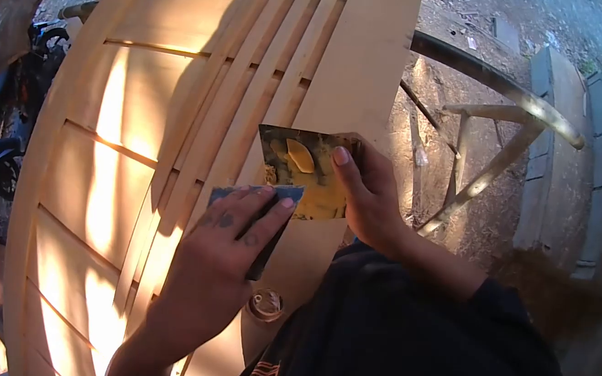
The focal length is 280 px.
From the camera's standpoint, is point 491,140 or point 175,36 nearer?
point 175,36

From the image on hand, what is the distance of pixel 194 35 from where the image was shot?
0.467 m

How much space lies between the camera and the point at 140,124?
1.472 feet

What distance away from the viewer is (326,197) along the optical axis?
0.950 feet

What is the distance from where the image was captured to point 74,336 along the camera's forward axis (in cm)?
41.2

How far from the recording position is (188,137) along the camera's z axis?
0.435 meters

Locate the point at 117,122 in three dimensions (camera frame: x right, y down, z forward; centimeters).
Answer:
(-35.4, -13.5, 45.4)

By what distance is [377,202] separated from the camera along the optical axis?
242 mm

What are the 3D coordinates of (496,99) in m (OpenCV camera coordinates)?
(1.230, -0.552, 1.367)

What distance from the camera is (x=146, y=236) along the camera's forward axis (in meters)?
0.422

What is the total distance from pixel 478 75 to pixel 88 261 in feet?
2.922

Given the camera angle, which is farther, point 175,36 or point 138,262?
point 175,36

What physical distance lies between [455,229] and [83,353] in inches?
60.42

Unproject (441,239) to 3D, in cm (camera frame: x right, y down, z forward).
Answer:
(68.6, 23.5, 122.8)

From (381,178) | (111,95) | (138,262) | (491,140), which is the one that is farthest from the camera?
(491,140)

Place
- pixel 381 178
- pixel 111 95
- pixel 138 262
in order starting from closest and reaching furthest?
pixel 381 178 < pixel 138 262 < pixel 111 95

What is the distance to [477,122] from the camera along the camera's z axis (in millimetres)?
1366

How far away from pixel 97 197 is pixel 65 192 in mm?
113

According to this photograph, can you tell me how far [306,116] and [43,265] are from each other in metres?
0.676

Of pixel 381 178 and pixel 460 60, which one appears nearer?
pixel 381 178

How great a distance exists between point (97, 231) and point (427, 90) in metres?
1.555

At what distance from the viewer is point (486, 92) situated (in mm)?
1361

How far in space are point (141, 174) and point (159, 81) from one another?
0.182 meters
